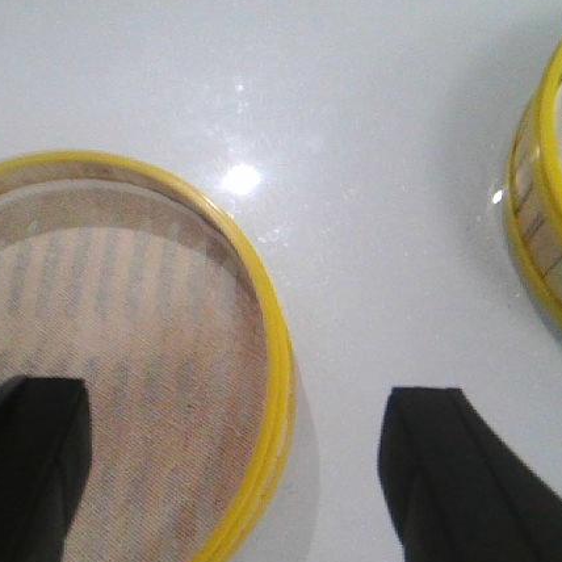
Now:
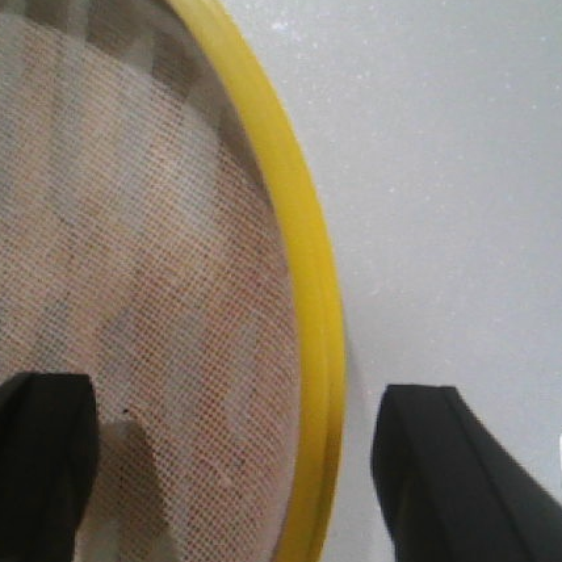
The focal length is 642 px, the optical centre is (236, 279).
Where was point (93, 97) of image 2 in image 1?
[181, 265]
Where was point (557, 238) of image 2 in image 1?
[404, 333]
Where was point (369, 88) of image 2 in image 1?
[310, 263]
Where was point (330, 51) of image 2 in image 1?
[291, 247]
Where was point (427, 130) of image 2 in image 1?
[339, 283]
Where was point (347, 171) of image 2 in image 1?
[301, 302]
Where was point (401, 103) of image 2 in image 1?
[326, 270]
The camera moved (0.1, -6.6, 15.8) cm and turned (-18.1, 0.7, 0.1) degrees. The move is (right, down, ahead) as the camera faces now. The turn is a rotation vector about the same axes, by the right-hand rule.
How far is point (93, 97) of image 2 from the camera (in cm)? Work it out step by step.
Match in image 1: (181, 265)
Lens distortion: small
Corrected for the turn = (181, 265) rotated by (18.1, -0.7, -0.1) degrees = (169, 54)
Disparity in x = 169 - 93 = 76 px
Pixels from centre = 169 - 236 = -67 px
Depth = (focal length · move right - pixels from centre · move ahead) / disparity = (642 · 0.1 - (-67) · 15.8) / 76 = (64.2 - (-1058.6)) / 76 = 1122.8 / 76 = 14.8 cm
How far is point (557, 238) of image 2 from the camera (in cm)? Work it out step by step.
Match in image 1: (404, 333)
Lens distortion: small
Corrected for the turn = (404, 333) rotated by (18.1, -0.7, -0.1) degrees = (399, 127)
Disparity in x = 399 - 557 = -158 px
Pixels from centre = 399 - 236 = 163 px
Depth = (focal length · move right - pixels from centre · move ahead) / disparity = (642 · 0.1 - 163 · 15.8) / (-158) = (64.2 - 2575.4) / (-158) = -2511.2 / (-158) = 15.9 cm
